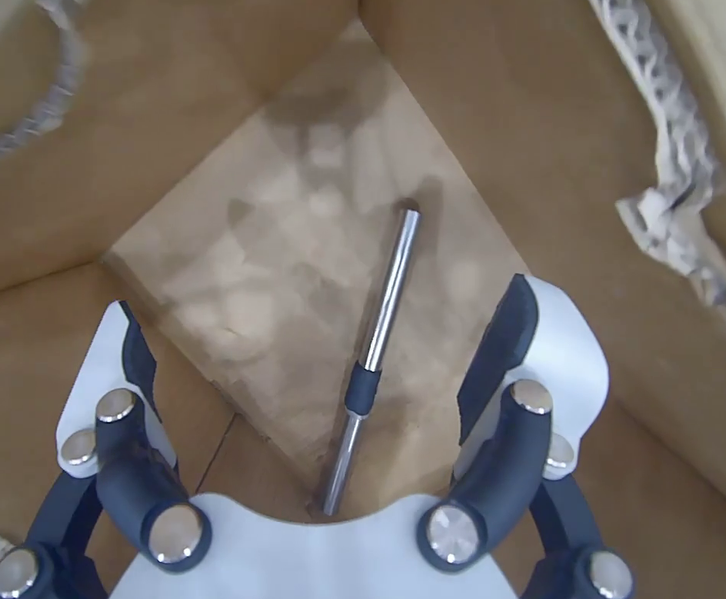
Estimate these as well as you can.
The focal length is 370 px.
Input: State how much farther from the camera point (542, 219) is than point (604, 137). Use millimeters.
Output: 72 mm
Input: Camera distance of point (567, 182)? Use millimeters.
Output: 129 mm
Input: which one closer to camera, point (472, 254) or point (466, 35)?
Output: Point (466, 35)
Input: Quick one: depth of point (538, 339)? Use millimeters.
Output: 85 mm
